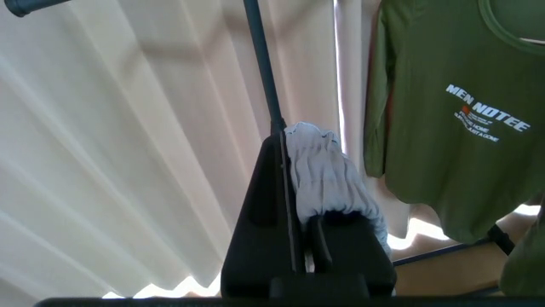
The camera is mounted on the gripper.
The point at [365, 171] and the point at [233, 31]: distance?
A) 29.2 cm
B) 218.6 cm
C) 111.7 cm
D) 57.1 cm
D)
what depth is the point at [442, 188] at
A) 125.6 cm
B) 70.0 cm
B)
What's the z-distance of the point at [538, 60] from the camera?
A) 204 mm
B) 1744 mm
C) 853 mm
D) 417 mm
D)
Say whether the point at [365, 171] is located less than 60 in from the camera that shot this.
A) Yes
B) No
A)
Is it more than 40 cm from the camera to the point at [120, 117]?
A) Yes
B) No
A)
